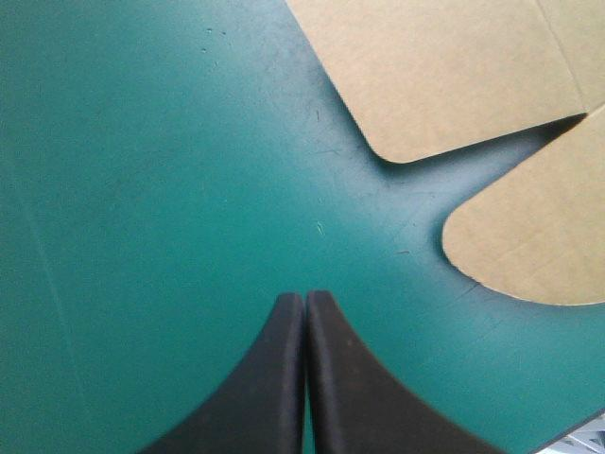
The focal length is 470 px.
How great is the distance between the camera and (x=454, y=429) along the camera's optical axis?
6.3 centimetres

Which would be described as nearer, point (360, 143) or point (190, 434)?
point (190, 434)

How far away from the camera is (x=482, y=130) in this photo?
26.1cm

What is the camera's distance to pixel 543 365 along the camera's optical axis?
0.26 metres

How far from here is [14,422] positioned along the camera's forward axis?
312mm

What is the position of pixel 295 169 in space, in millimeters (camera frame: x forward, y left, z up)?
(284, 2, 21)

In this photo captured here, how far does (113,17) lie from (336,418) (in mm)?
310

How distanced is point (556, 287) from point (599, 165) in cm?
6.9

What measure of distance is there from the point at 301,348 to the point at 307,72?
0.22m

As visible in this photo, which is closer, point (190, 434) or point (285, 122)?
point (190, 434)

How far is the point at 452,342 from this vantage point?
0.872ft

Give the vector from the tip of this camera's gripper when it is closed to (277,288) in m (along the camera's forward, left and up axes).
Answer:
(0.163, 0.014, -0.020)

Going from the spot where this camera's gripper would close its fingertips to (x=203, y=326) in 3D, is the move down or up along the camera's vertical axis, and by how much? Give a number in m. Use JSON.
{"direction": "down", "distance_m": 0.045}

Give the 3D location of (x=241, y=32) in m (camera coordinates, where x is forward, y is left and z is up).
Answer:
(0.291, 0.035, 0.106)

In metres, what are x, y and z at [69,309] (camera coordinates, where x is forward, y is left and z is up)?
(0.307, 0.149, -0.069)

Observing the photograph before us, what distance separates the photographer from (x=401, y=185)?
0.27 m

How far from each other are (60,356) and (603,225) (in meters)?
0.33

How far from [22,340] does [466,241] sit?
289mm

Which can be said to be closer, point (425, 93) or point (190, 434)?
point (190, 434)

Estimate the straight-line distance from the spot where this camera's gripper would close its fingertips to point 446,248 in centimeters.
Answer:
16.6

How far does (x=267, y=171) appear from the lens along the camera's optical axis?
0.29 meters

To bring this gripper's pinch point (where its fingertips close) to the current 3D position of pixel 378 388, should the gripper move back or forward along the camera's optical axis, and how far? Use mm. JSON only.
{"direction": "back", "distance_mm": 46}

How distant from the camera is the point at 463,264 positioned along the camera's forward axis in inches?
10.33

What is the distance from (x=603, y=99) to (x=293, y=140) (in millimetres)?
169

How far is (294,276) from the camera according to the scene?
11.10 inches
